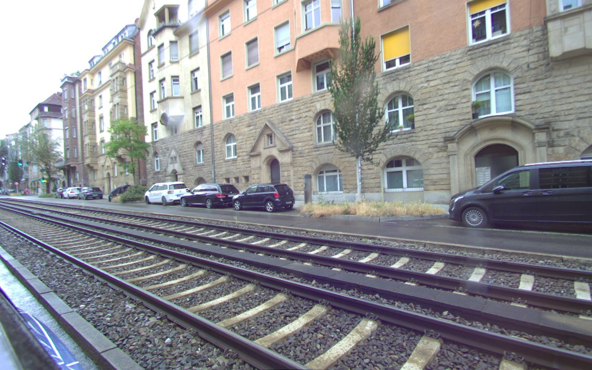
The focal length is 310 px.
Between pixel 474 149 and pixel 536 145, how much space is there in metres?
2.15

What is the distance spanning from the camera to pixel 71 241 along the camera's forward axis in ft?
30.7

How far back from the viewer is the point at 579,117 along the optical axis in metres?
11.4

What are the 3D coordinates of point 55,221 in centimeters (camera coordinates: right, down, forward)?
(-1143, 175, 1487)

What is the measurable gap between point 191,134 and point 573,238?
2699 cm

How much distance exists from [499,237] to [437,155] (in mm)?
6320

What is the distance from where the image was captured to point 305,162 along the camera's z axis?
65.1ft

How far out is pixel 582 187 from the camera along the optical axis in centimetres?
786

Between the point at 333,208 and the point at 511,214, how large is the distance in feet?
20.4

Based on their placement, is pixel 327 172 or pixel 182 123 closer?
pixel 327 172

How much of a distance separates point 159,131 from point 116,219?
64.4 ft

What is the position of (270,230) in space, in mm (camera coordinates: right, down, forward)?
(-664, 1424, 9614)

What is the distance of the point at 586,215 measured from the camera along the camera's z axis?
7.83 metres

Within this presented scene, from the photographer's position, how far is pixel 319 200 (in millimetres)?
15824

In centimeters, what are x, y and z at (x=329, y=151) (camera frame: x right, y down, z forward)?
(227, -189, 1857)

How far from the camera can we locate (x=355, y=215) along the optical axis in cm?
1239

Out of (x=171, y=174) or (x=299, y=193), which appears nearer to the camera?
(x=299, y=193)

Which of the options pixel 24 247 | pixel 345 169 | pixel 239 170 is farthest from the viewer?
pixel 239 170

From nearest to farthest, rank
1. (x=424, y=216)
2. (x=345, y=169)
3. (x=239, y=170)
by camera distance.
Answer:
(x=424, y=216) → (x=345, y=169) → (x=239, y=170)

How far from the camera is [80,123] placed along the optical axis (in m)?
50.1

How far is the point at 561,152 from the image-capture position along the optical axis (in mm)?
11689

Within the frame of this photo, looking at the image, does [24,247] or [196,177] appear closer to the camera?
[24,247]

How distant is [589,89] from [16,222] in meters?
25.3
